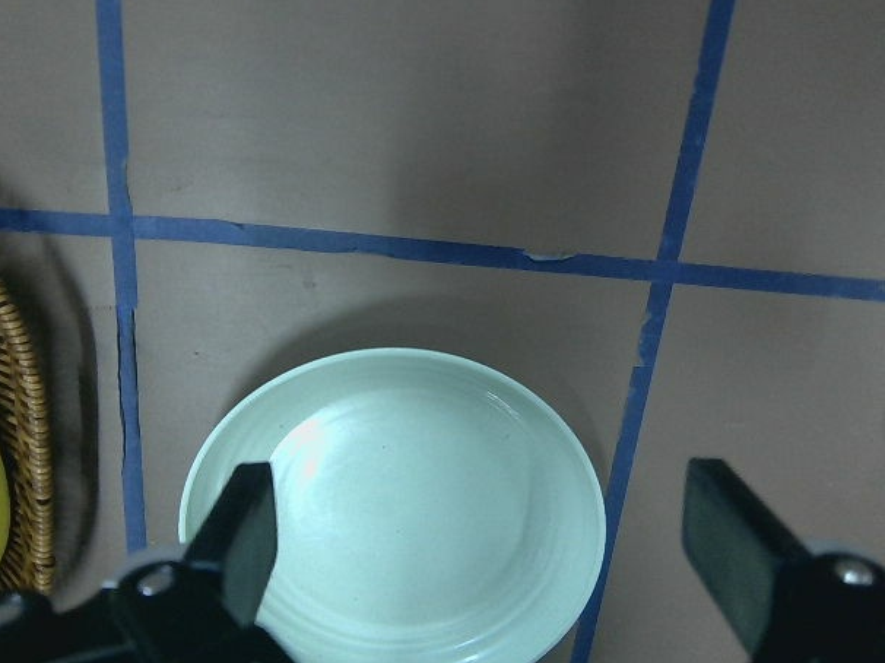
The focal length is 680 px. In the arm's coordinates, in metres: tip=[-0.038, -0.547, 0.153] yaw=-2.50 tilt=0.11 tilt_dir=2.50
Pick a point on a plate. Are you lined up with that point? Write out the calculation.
Plate: pixel (441, 520)
Going straight down, the gripper lands at: (451, 296)
Gap right in the image ≈ -0.006 m
Gap up in the image ≈ -0.113 m
Image right, in the arm's axes = (cos(yaw), sin(yaw)) = (cos(-2.50), sin(-2.50)) = (-0.801, -0.598)
Image up, in the arm's axes = (-sin(yaw), cos(yaw)) = (0.598, -0.801)
Move = gap right × image right + gap up × image up = -0.006 × (-0.801, -0.598) + (-0.113) × (0.598, -0.801) = (-0.063, 0.094) m
Target = tip + move = (-0.038, -0.547) + (-0.063, 0.094) = (-0.101, -0.453) m
Distance to move = √((-0.063)² + 0.094²) = 0.113 m
Lined up (within 0.02 m)? 0.113 ≥ 0.02, so no
